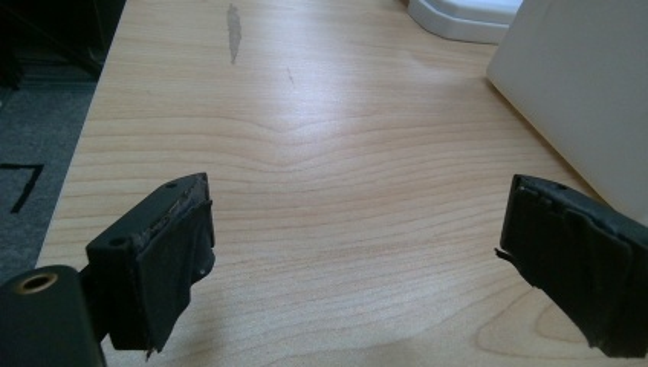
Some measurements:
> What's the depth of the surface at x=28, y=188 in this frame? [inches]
28.7 in
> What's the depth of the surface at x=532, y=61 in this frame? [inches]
9.4 in
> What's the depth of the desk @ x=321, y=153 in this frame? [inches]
7.3 in
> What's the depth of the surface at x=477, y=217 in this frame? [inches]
6.9 in
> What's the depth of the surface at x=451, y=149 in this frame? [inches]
8.4 in
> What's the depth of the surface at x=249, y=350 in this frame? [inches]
4.3 in
